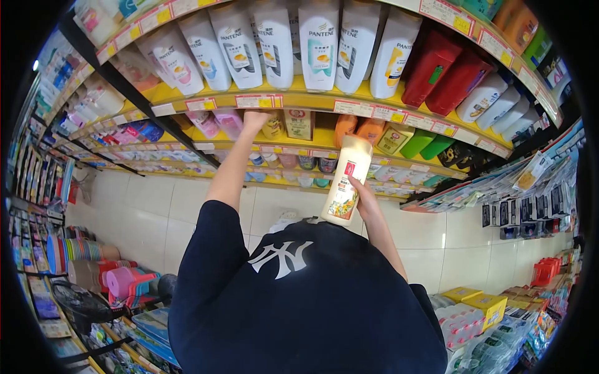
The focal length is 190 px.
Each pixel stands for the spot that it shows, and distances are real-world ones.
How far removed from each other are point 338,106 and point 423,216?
1387 millimetres

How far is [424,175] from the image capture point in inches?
28.31

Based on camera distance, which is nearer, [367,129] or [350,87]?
[350,87]

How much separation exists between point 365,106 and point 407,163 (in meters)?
0.363

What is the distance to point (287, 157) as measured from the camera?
2.682 ft

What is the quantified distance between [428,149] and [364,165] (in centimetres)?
34.2

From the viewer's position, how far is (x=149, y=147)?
716 mm

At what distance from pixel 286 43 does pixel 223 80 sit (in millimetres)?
178

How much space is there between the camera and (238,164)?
14.78 inches

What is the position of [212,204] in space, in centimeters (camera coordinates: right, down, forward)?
(-13.9, 2.1, 29.3)

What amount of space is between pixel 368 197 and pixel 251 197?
3.675 feet

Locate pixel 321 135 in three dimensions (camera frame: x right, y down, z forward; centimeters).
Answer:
(8.5, -19.4, 64.4)

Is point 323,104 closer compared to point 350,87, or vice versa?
point 350,87

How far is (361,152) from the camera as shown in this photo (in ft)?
1.400

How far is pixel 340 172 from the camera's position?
1.444ft

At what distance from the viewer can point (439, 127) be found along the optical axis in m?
0.352

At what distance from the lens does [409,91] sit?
31.3 cm

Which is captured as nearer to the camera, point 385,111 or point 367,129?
point 385,111

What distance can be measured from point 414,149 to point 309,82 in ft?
1.470

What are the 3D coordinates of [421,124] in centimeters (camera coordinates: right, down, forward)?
(29.4, -15.9, 36.3)

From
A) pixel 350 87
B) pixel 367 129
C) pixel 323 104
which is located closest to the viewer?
pixel 350 87

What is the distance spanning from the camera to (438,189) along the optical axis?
819mm

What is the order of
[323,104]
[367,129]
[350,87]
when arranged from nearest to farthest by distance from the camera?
[350,87]
[323,104]
[367,129]
